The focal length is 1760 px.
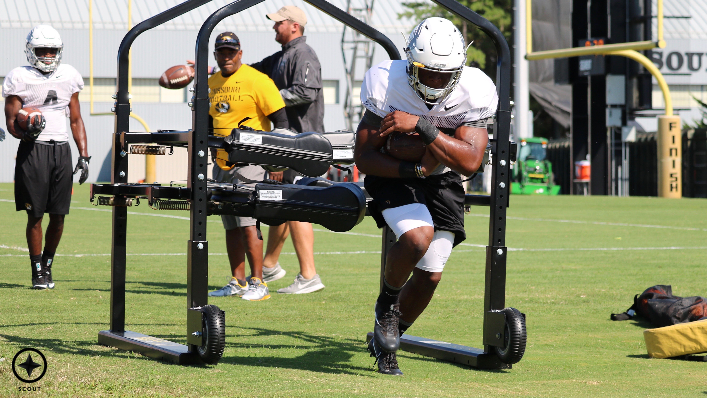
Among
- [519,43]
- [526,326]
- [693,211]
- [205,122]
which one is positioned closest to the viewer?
[205,122]

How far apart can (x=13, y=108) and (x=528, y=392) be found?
7.87 metres

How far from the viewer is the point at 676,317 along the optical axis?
11039 millimetres

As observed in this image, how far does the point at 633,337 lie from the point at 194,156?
364 centimetres

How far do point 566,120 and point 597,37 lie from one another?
1937cm

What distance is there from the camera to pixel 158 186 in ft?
29.5

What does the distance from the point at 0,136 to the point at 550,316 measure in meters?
5.19

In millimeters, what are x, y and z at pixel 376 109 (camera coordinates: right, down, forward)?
(112, -435, 8562)

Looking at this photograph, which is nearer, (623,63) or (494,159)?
(494,159)

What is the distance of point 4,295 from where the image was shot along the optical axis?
13258 millimetres

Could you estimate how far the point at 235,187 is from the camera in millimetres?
8953

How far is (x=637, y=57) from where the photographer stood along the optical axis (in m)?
47.8

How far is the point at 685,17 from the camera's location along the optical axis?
53.8m

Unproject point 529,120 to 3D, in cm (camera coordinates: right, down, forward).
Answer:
(661, -297, 6625)

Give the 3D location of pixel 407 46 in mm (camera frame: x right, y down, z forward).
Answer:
(255, -724, 8359)

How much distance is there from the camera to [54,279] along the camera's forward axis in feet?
50.8

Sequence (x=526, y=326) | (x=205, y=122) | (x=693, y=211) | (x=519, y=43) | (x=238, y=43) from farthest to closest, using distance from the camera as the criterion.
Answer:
(x=519, y=43)
(x=693, y=211)
(x=238, y=43)
(x=526, y=326)
(x=205, y=122)

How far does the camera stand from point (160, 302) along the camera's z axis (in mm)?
13234

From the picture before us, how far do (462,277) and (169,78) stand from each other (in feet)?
10.8

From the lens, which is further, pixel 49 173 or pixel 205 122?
pixel 49 173

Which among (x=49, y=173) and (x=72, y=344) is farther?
(x=49, y=173)

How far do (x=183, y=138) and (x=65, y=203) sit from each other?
6399mm

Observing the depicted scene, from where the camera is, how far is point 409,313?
9156mm
